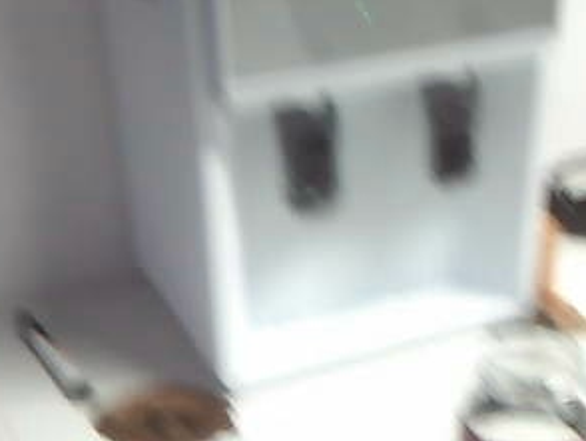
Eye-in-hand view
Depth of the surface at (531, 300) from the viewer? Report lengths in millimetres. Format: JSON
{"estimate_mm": 713}
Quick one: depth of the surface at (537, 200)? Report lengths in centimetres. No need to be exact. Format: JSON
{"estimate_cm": 67}
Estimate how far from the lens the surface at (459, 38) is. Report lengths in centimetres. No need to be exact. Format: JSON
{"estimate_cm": 58}
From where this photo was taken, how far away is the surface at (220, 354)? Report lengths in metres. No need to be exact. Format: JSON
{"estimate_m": 0.62}
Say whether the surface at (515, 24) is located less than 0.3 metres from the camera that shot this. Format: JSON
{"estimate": false}
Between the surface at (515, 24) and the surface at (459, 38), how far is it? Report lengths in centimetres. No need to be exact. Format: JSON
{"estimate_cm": 4}
